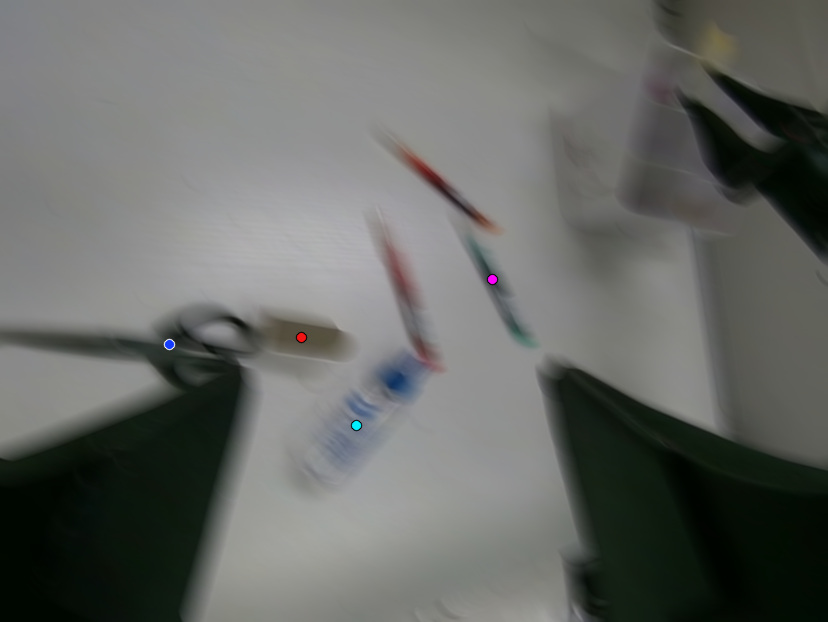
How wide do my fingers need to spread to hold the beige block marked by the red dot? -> My estimate is 25 mm.
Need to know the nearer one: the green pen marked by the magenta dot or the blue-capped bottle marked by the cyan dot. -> That would be the blue-capped bottle.
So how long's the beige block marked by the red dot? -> I'd say 64 mm.
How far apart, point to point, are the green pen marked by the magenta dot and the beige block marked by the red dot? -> About 213 mm apart.
